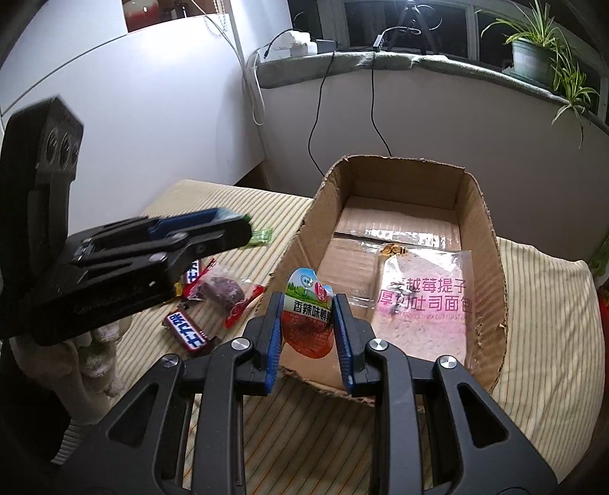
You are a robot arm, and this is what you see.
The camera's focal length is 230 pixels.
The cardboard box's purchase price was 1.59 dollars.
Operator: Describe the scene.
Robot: A black gripper holds a small, colorful snack packet in front of an open cardboard box that has a package with pink Chinese writing in it. Wrapped snacks lie on a striped cloth to the left of the box, next to another black robotic gripper. Behind them are a pale wall, cables and a potted plant on a window ledge.
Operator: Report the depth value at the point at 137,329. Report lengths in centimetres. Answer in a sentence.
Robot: The distance from the camera to the point at 137,329 is 22 cm.
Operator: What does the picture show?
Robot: A black gripper is holding a small snack packet over an open cardboard box on a striped cloth.
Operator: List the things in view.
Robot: There are two black grippers, a cardboard box, several packaged snacks, a striped cloth, cables, a window and a potted plant.
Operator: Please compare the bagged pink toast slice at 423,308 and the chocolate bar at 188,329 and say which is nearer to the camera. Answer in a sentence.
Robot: Of the chocolate bar at 188,329 and the bagged pink toast slice at 423,308, the one nearer the lens is the bagged pink toast slice.
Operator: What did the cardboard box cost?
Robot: The cardboard box cost 1.59 dollars.
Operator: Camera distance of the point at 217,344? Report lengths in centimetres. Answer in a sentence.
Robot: The point at 217,344 lies at roughly 19 cm from the camera.
